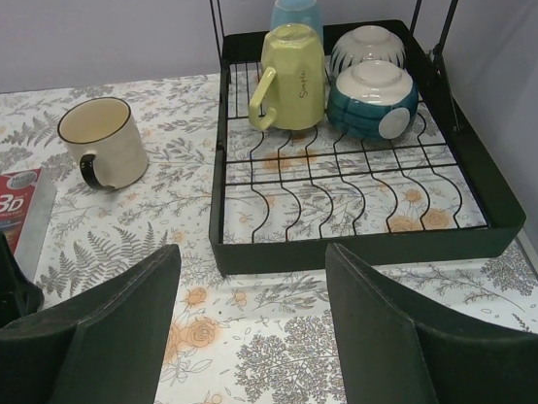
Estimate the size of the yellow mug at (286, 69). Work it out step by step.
Physical span ≈ 12.4 cm
Edges: (286, 24), (286, 128)
Apparent span = 128 − 24 = 104 px
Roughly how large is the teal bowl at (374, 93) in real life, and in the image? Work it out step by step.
Physical span ≈ 10.5 cm
Edges: (331, 94), (417, 106)
Apparent span = √((417 − 331)² + (106 − 94)²) = 87 px
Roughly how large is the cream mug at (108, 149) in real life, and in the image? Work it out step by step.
Physical span ≈ 11.7 cm
Edges: (84, 101), (126, 185)
Apparent span = √((126 − 84)² + (185 − 101)²) = 94 px
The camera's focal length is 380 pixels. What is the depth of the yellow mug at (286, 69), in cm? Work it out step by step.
Depth = focal length × physical span / apparent span = 380 × 12.4 / 104 = 45.3 cm
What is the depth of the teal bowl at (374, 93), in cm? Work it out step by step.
Depth = focal length × physical span / apparent span = 380 × 10.5 / 87 = 45.9 cm
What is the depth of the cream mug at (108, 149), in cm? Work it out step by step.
Depth = focal length × physical span / apparent span = 380 × 11.7 / 94 = 47.3 cm
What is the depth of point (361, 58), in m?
0.53
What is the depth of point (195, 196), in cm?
47.9
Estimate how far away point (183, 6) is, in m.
0.59
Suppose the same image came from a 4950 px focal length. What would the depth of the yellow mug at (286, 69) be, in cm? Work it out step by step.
Depth = focal length × physical span / apparent span = 4950 × 12.4 / 104 = 590.2 cm
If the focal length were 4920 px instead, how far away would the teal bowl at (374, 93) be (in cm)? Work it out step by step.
Depth = focal length × physical span / apparent span = 4920 × 10.5 / 87 = 593.8 cm
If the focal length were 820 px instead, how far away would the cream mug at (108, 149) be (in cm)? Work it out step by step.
Depth = focal length × physical span / apparent span = 820 × 11.7 / 94 = 102.1 cm
